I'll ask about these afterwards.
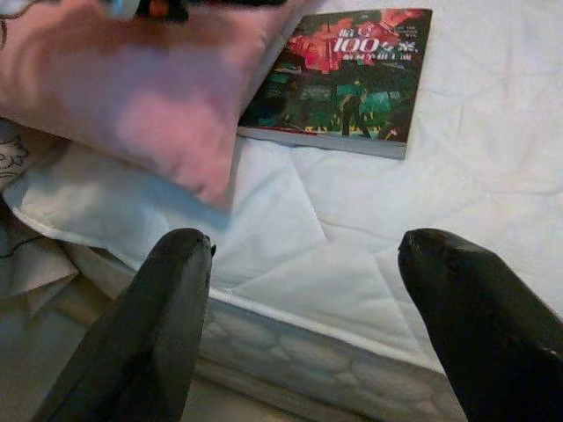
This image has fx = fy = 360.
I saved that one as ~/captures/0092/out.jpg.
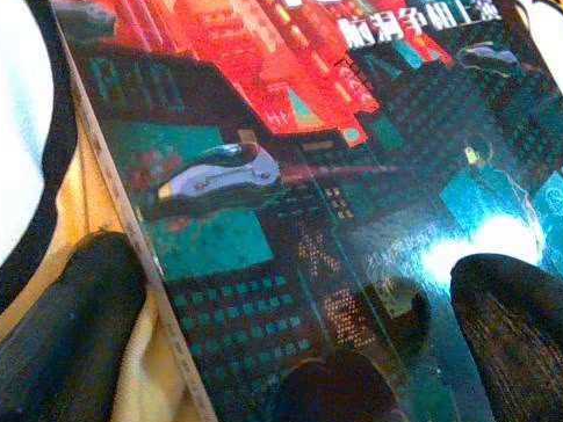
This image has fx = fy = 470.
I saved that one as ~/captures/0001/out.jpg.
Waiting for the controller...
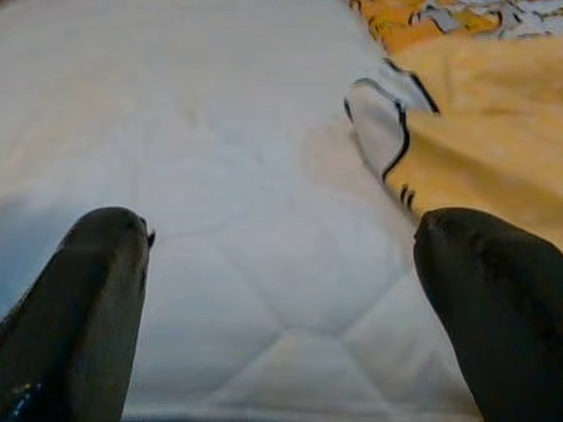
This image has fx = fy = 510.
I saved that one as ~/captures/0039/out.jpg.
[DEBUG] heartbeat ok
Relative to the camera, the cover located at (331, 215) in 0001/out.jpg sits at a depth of 103 millimeters.
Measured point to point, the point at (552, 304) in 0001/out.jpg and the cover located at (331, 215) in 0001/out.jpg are 46 millimeters apart.
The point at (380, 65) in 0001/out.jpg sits 123 millimeters from the camera.
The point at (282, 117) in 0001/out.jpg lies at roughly 105 millimeters from the camera.
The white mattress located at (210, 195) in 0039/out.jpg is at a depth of 412 millimeters.
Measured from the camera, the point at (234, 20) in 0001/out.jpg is 108 millimeters away.
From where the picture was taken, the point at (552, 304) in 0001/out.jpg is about 71 millimeters away.
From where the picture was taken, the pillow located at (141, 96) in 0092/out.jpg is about 238 millimeters away.
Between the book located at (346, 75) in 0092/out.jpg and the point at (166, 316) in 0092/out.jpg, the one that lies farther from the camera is the book located at (346, 75) in 0092/out.jpg.
